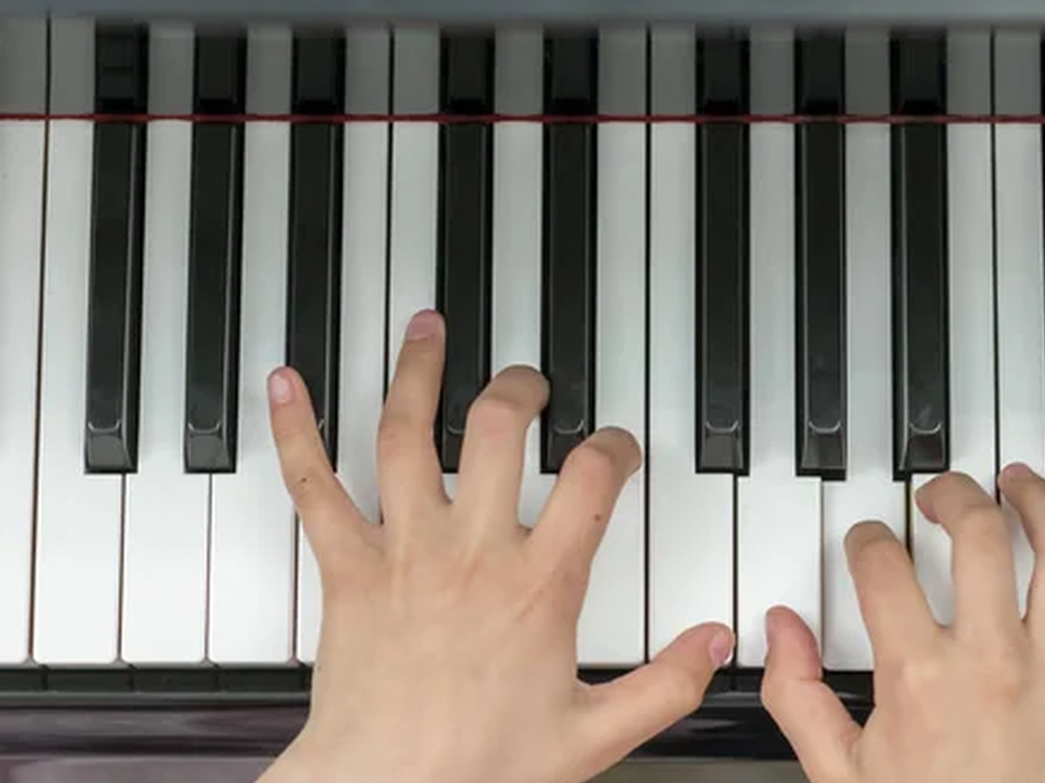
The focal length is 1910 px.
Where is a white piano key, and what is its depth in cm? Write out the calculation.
Location: (63, 396)
Edge pixels: (67, 24), (77, 662)
Size in the image = √((77 − 67)² + (662 − 24)²) = 638 px
Actual size ≈ 16.9 cm
Depth = focal length × actual size ÷ size in the image = 1910 × 16.9 ÷ 638 = 50.6 cm
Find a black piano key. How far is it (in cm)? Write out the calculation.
Location: (117, 251)
Edge pixels: (113, 470), (122, 27)
Size in the image = √((122 − 113)² + (470 − 27)²) = 443 px
Actual size ≈ 11.6 cm
Depth = focal length × actual size ÷ size in the image = 1910 × 11.6 ÷ 443 = 50.0 cm
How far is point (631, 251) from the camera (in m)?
0.504
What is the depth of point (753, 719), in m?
0.516
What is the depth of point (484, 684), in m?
0.480
